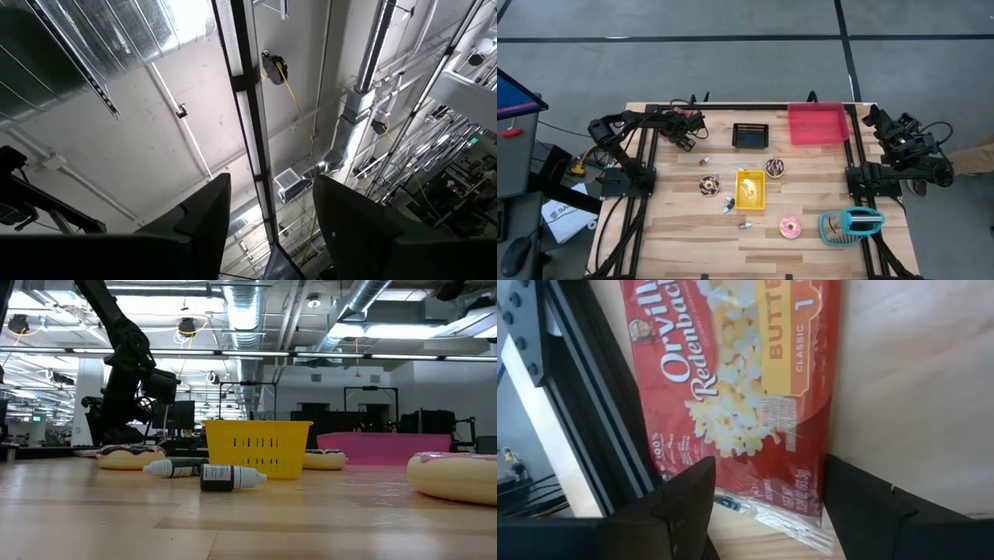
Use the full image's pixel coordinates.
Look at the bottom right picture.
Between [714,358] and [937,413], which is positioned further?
[714,358]

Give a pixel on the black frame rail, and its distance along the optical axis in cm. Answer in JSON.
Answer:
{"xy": [582, 397], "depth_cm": 15.4}

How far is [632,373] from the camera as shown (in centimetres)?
14.6

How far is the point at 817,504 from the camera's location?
97mm

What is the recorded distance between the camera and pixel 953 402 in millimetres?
73

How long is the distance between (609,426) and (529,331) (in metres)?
0.082

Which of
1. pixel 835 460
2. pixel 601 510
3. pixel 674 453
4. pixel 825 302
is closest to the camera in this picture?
pixel 825 302

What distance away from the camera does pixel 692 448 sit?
0.115 metres

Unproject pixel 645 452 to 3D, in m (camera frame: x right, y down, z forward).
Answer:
(-0.057, 0.017, 0.140)

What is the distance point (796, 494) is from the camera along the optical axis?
98mm

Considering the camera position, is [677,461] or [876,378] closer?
[876,378]

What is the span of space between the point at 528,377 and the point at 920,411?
0.918ft

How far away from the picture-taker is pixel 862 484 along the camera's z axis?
0.251ft

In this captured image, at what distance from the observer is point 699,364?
0.100 meters

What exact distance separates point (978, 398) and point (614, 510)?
188 mm

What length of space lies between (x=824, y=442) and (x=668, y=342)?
0.074m

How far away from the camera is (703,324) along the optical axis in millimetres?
94

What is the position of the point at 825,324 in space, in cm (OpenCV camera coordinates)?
(2.3, -2.9, 7.5)
